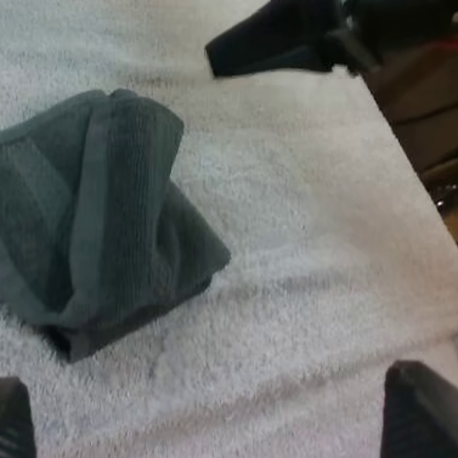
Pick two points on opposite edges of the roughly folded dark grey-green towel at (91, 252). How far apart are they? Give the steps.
Physical size: about 12.1 cm
Opposite edges: (42, 112), (121, 335)
Size in the image = sqrt((121 - 42)^2 + (335 - 112)^2) = 237 px
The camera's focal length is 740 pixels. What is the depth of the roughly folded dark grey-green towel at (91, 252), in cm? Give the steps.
Depth = focal length * physical size / size in the image = 740 * 12.1 / 237 = 37.8 cm
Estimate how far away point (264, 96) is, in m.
0.52
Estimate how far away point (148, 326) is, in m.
0.37
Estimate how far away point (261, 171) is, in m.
0.48
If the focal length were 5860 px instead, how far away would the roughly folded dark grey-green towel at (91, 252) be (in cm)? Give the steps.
Depth = focal length * physical size / size in the image = 5860 * 12.1 / 237 = 299.2 cm
